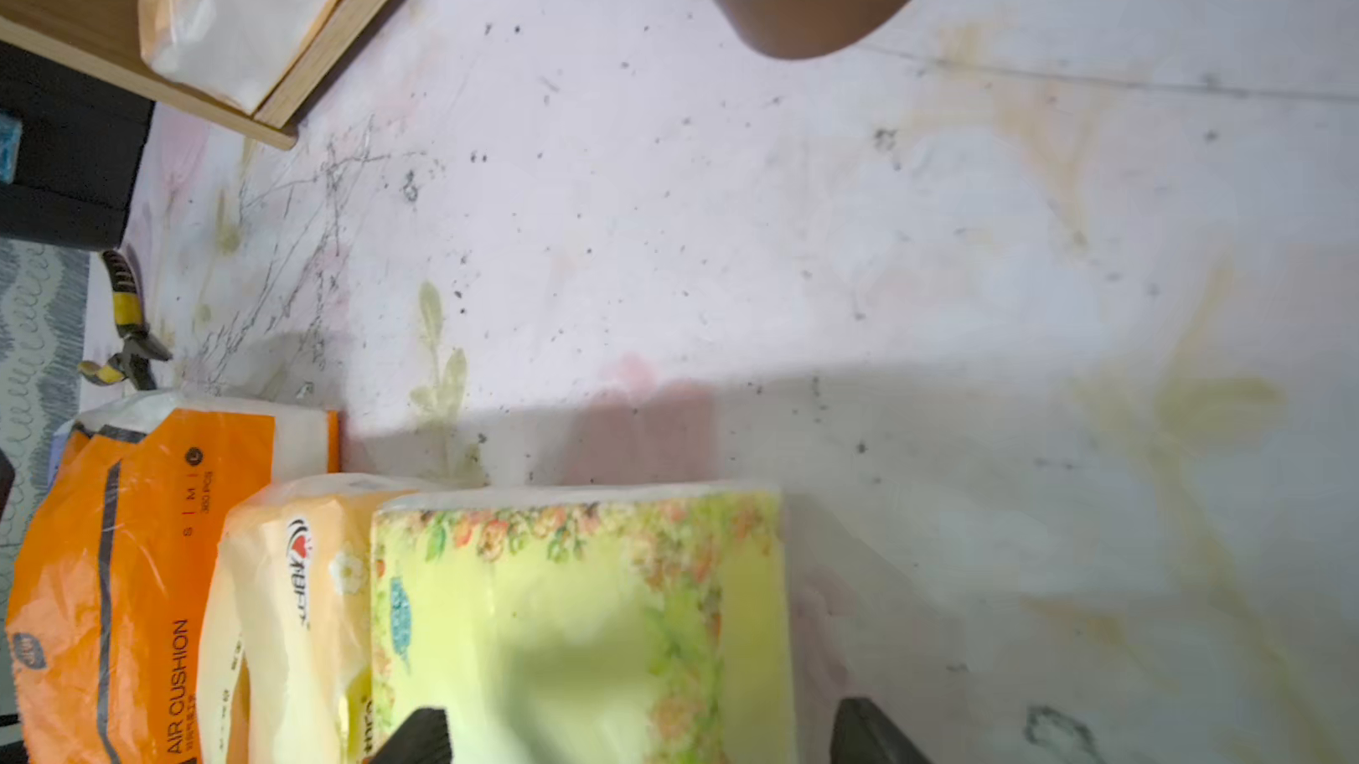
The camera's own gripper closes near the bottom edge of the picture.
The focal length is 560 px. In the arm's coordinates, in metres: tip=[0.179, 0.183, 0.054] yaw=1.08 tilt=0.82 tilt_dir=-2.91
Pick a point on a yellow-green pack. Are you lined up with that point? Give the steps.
Yellow-green pack: pixel (580, 619)
Going straight down, the gripper lands at: (639, 733)
Offset right in the picture ≈ -0.006 m
Offset up in the picture ≈ 0.018 m
Picture right, in the arm's axes = (cos(yaw), sin(yaw)) = (cos(1.08), sin(1.08)) = (0.471, 0.882)
Picture up, in the arm's axes = (-sin(yaw), cos(yaw)) = (-0.882, 0.471)
Move = offset right × picture right + offset up × picture up = -0.006 × (0.471, 0.882) + 0.018 × (-0.882, 0.471) = (-0.019, 0.003) m
New position = tip + move = (0.179, 0.183) + (-0.019, 0.003) = (0.160, 0.186) m
Distance to move = √((-0.019)² + 0.003²) = 0.019 m
Lined up (within 0.02 m)? 0.019 < 0.02, so yes
